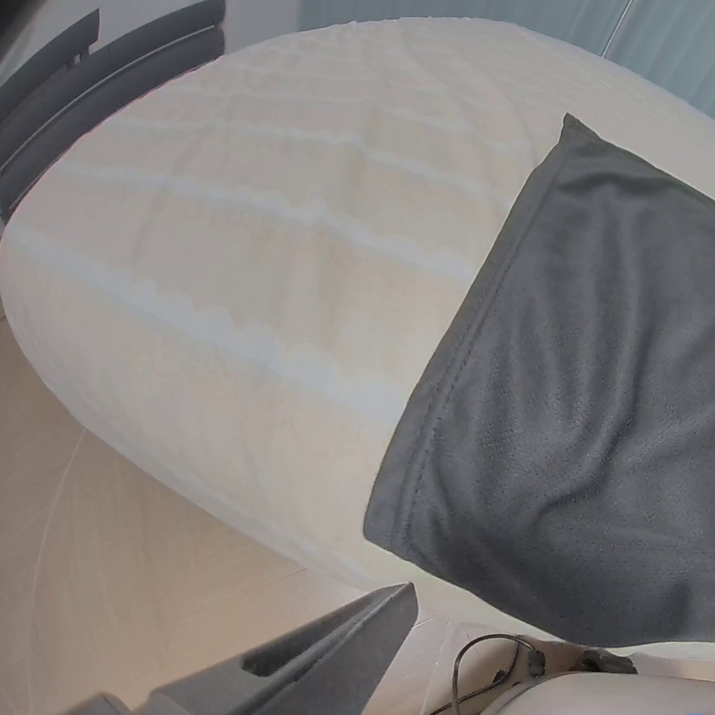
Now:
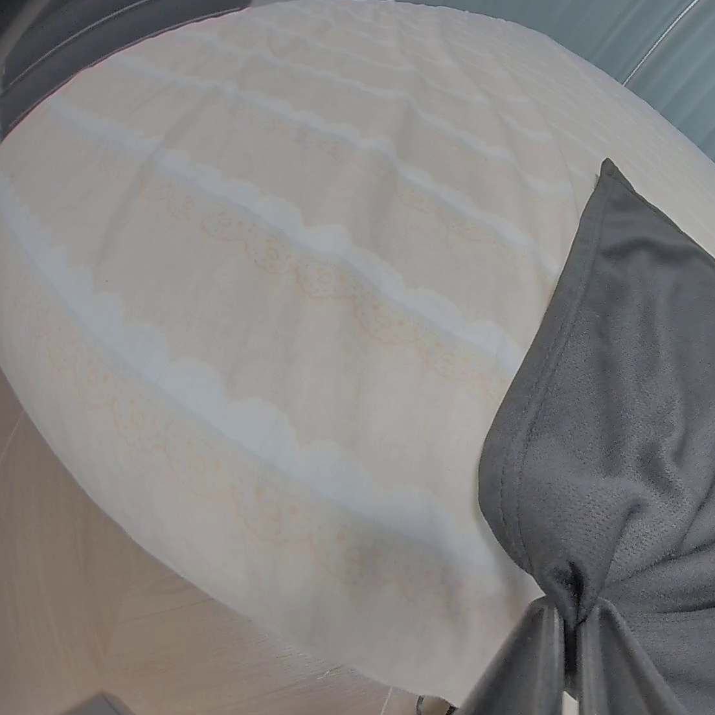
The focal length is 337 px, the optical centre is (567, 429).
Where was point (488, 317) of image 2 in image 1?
[446, 247]
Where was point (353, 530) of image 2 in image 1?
[325, 409]
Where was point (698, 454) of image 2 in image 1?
[671, 348]
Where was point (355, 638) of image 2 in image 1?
[325, 507]
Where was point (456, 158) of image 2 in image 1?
[418, 137]
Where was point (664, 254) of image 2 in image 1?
[633, 187]
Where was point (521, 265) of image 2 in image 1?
[479, 207]
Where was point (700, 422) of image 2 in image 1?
[674, 322]
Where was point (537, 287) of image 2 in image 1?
[494, 222]
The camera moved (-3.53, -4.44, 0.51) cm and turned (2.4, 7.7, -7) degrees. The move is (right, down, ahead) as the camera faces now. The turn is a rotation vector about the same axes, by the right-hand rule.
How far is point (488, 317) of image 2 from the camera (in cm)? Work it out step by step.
In image 1: (446, 247)
Lens distortion: too large to triangulate
Depth ≈ 14.2 cm
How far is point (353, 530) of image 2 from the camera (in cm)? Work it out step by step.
In image 1: (325, 409)
Lens distortion: too large to triangulate
Depth ≈ 8.8 cm
